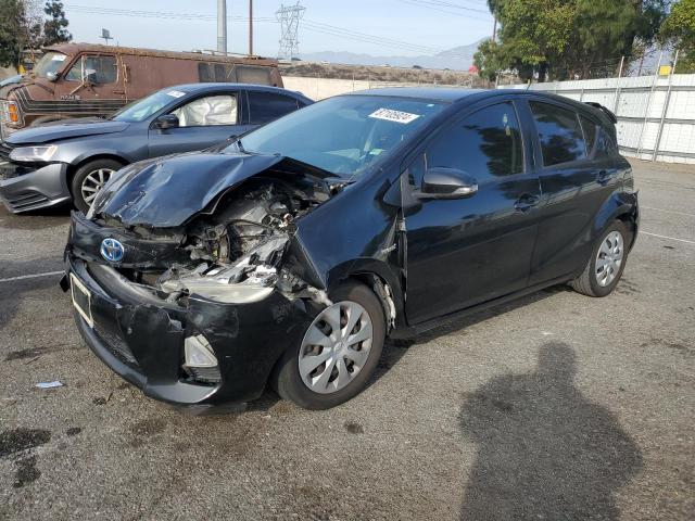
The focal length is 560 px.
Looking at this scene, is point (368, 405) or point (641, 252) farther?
point (641, 252)

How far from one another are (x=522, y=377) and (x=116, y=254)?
8.32ft

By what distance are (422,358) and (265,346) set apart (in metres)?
1.42

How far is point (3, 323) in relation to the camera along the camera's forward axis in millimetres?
3918

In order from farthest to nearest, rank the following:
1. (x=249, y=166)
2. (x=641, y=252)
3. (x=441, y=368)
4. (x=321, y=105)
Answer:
(x=641, y=252) → (x=321, y=105) → (x=441, y=368) → (x=249, y=166)

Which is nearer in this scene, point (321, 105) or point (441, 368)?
point (441, 368)

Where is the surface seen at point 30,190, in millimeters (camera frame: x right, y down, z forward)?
(-3621, -801, 6426)

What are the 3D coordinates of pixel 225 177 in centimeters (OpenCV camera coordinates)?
(-65, -44, 299)

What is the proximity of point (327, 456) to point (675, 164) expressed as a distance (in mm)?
17488

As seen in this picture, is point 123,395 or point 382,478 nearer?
point 382,478

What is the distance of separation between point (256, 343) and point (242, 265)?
0.41 metres

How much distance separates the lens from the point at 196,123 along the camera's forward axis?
7309mm

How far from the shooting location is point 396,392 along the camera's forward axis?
329 centimetres

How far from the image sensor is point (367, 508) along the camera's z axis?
239 centimetres

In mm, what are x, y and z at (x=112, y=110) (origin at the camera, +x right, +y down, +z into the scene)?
(-4343, -2778, 10375)

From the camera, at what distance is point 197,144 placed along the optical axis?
23.3 ft

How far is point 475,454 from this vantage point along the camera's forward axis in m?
2.79

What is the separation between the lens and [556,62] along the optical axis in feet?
110

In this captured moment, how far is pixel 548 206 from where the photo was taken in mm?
4027

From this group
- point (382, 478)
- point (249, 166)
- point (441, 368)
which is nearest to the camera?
point (382, 478)

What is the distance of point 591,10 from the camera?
28672 millimetres

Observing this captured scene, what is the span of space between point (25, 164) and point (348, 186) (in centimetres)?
499

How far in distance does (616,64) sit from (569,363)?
84.8ft
